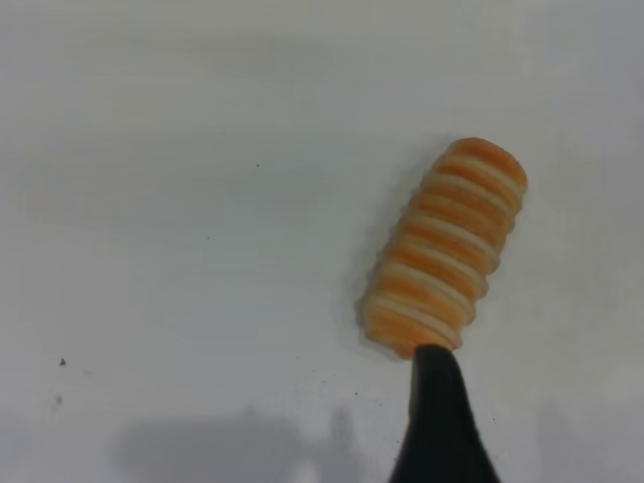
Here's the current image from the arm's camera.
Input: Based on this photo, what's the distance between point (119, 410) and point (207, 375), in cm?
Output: ~4.5 centimetres.
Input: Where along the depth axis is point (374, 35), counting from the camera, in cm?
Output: ~40.5 centimetres.
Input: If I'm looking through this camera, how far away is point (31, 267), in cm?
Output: ~33.2 centimetres.
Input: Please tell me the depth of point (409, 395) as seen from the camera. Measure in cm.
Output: ~32.7 centimetres.
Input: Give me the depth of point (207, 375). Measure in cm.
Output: ~32.1 centimetres.
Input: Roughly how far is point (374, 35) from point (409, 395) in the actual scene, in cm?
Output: ~23.1 centimetres.
